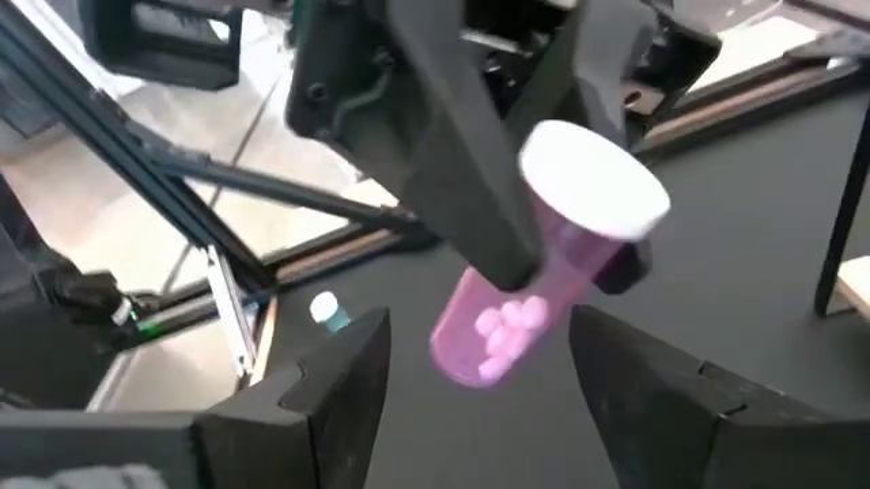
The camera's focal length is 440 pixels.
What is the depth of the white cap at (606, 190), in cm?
8.1
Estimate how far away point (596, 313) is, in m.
0.098
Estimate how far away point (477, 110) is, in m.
0.087
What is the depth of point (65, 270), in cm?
56.2
